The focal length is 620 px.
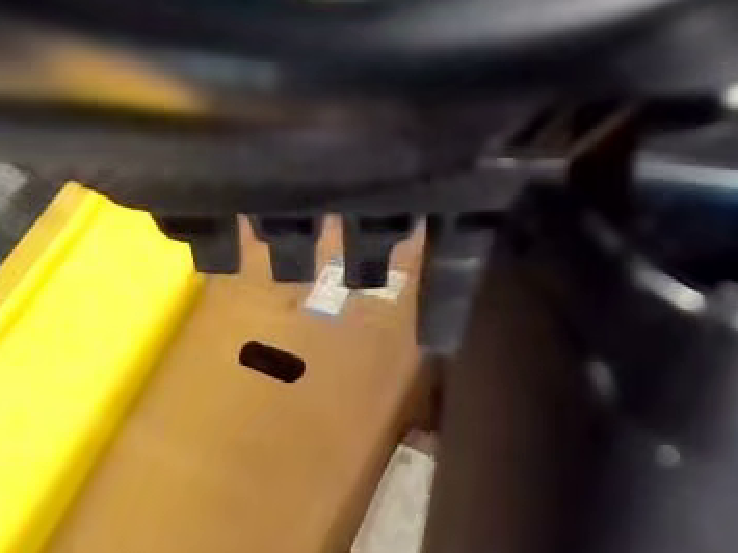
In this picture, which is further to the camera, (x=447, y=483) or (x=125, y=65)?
(x=447, y=483)

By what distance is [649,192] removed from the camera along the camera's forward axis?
5.0 centimetres

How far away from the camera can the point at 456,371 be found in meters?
0.069

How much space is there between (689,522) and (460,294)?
0.066 metres

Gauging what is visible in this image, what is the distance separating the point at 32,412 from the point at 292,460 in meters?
0.264

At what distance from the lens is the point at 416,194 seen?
7.2 cm

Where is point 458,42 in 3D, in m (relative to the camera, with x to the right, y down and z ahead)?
(0.006, -0.016, 0.046)

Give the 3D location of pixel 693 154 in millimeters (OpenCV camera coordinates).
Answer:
(25, -9, 51)

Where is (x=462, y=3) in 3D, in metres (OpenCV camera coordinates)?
(0.006, -0.018, 0.045)

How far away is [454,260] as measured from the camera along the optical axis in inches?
3.99

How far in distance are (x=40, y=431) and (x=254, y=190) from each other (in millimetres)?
592

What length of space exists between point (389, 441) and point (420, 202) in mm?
412

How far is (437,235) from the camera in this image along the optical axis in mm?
98

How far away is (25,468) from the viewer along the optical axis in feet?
1.828

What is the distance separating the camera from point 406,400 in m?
0.481

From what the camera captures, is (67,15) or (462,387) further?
(462,387)

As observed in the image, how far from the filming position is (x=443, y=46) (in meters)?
0.046

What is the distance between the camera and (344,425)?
1.568 ft

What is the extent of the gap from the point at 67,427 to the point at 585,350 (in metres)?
0.634

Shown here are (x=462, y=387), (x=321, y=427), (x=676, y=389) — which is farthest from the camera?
(x=321, y=427)

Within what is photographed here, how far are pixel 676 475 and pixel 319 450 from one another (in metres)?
0.454

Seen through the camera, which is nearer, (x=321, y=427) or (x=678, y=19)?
(x=678, y=19)

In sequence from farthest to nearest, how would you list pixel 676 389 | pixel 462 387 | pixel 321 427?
pixel 321 427, pixel 462 387, pixel 676 389
